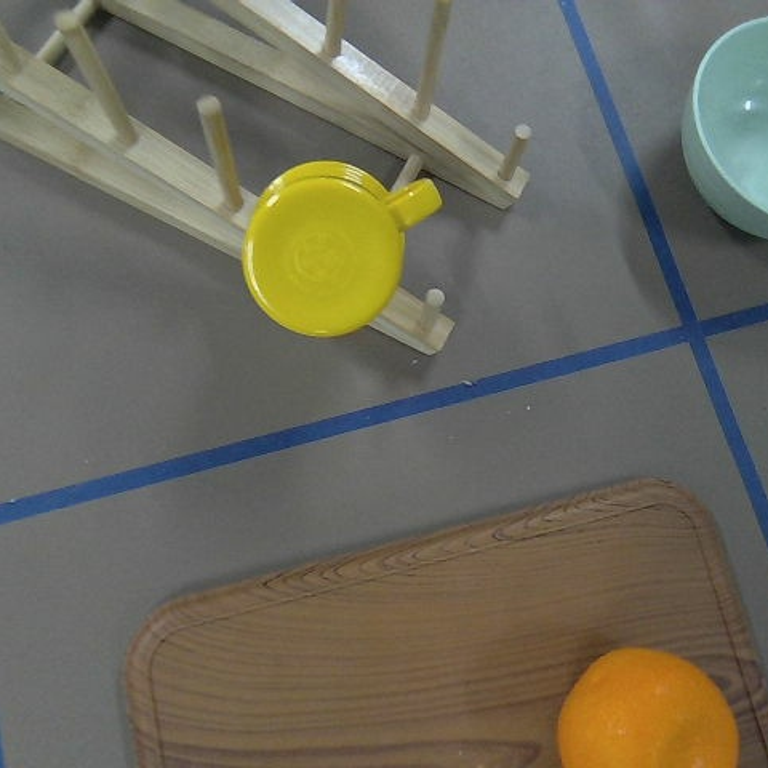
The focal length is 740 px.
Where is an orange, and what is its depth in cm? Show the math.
Position in the image: (644, 708)
Endpoints: (562, 708), (728, 708)
Apparent size = 728 - 562 = 166 px
Physical size ≈ 7.1 cm
Depth = focal length · physical size / apparent size = 740 · 7.1 / 166 = 31.7 cm
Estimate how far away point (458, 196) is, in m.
0.43
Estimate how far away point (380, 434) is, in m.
0.40
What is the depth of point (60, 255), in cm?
40.0
